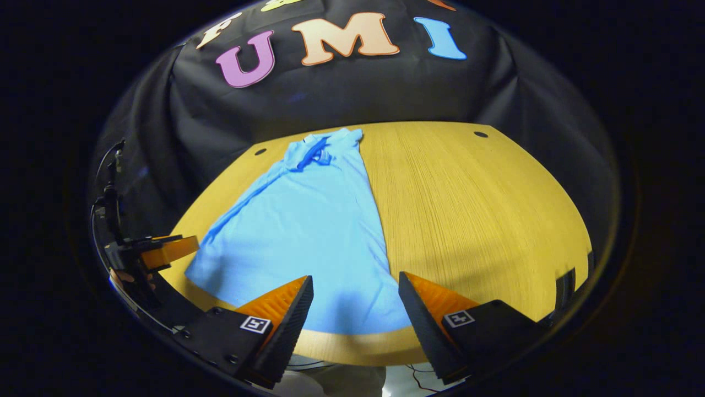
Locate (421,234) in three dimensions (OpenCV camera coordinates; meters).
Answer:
(0.094, 0.048, 0.226)

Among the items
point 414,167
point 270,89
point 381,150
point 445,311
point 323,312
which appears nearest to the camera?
point 445,311

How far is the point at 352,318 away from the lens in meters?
0.159

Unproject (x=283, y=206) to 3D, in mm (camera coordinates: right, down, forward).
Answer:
(-135, 7, 323)

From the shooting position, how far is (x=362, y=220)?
0.258 metres

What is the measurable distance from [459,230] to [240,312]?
266mm

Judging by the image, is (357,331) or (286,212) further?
(286,212)

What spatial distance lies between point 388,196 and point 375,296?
183 mm

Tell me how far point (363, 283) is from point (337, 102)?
659 millimetres

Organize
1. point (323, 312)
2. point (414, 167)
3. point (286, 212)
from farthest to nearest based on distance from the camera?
point (414, 167)
point (286, 212)
point (323, 312)

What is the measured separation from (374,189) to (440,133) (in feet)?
1.208

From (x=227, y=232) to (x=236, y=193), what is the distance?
6.23 inches

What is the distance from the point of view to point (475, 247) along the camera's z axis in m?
0.188

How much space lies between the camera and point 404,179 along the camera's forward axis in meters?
0.321

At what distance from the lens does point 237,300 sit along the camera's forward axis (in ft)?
0.596

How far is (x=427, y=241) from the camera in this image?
215 millimetres

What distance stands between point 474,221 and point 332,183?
0.888ft

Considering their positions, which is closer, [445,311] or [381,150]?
[445,311]

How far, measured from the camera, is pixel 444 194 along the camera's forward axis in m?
0.273

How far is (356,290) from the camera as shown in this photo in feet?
0.611

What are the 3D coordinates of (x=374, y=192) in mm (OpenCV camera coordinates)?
(38, -22, 308)

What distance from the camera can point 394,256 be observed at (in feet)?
0.687
